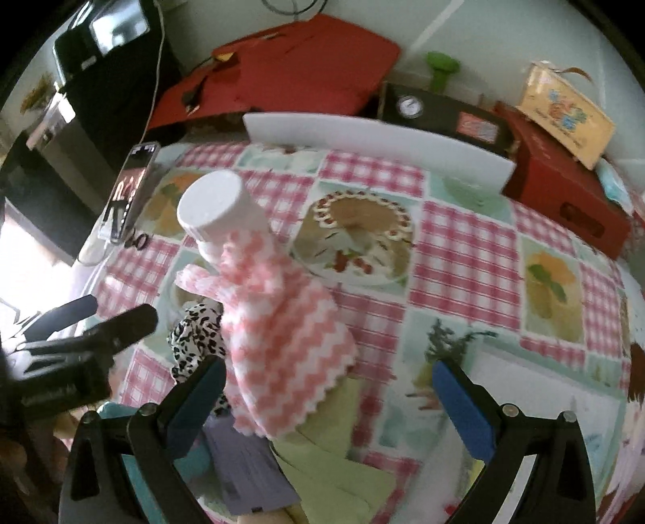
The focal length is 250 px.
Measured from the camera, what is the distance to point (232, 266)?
0.507 ft

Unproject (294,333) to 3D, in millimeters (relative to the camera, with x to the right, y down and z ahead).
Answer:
(-20, 31, 153)

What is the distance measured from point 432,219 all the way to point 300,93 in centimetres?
24.8

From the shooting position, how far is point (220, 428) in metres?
0.152

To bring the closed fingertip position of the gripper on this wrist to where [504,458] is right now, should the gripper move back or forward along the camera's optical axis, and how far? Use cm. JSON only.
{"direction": "back", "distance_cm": 8.8}

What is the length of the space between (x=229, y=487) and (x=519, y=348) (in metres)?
0.252

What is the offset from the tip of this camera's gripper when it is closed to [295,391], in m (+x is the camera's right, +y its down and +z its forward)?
(-0.021, 0.029, 0.012)

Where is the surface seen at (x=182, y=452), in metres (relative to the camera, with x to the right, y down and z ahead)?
(-0.050, 0.058, 0.060)

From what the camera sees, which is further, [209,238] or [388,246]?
[388,246]

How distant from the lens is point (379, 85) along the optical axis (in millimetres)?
243

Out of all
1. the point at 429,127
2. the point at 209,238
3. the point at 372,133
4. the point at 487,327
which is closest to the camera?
the point at 209,238

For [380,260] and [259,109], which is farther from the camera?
[259,109]

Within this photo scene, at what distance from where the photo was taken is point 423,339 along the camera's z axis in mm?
194

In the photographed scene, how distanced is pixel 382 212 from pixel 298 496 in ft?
0.894

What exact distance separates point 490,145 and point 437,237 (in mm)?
179

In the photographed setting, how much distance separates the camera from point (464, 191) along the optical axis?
253 millimetres

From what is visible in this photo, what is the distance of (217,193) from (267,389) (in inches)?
4.92

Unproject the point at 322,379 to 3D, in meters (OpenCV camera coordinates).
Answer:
(-0.003, 0.057, 0.142)

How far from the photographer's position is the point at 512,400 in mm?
158

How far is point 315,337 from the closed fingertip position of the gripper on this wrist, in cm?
2.6

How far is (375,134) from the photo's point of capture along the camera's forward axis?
11.16 inches

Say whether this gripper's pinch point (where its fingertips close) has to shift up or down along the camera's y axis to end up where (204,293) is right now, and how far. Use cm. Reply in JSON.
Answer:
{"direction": "up", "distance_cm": 3.1}

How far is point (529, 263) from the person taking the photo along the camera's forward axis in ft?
0.692

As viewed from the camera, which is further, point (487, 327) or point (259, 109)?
point (259, 109)

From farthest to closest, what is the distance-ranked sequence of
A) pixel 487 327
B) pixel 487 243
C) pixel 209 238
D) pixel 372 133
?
pixel 372 133
pixel 487 243
pixel 487 327
pixel 209 238

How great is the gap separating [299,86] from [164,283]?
305 millimetres

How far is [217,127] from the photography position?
1.551 feet
